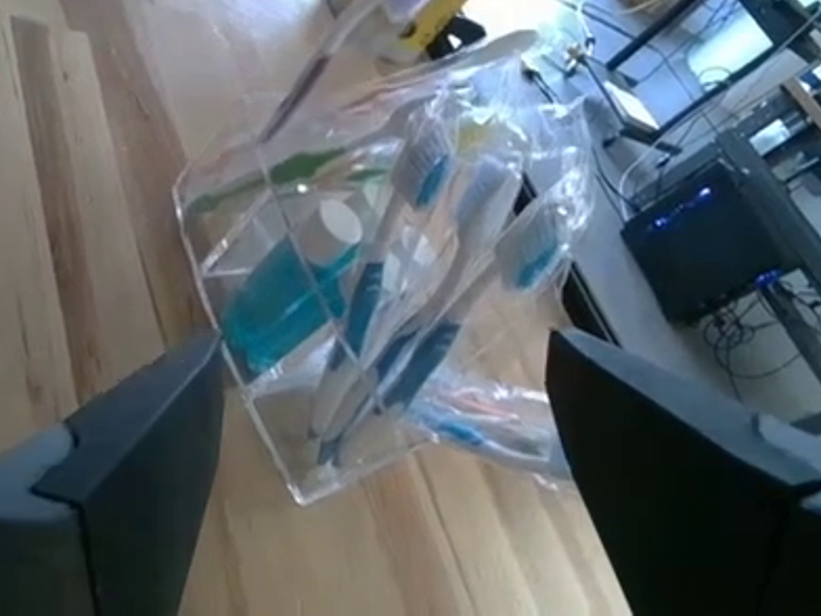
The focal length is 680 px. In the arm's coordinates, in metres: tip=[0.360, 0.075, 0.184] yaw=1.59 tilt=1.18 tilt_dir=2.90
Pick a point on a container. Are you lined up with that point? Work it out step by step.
Container: pixel (371, 315)
Going straight down, the gripper lands at: (70, 610)
Gap right in the image ≈ 0.068 m
Gap up in the image ≈ 0.098 m
Image right, in the arm's axes = (cos(yaw), sin(yaw)) = (cos(1.59), sin(1.59)) = (-0.019, 1.000)
Image up, in the arm's axes = (-sin(yaw), cos(yaw)) = (-1.000, -0.019)
Move = gap right * image right + gap up * image up = 0.068 * (-0.019, 1.000) + 0.098 * (-1.000, -0.019) = (-0.099, 0.066) m
New position = tip + move = (0.360, 0.075) + (-0.099, 0.066) = (0.261, 0.141) m
Length of the move = sqrt((-0.099)^2 + 0.066^2) = 0.119 m
Lined up (within 0.02 m)? 0.119 >= 0.02, so no
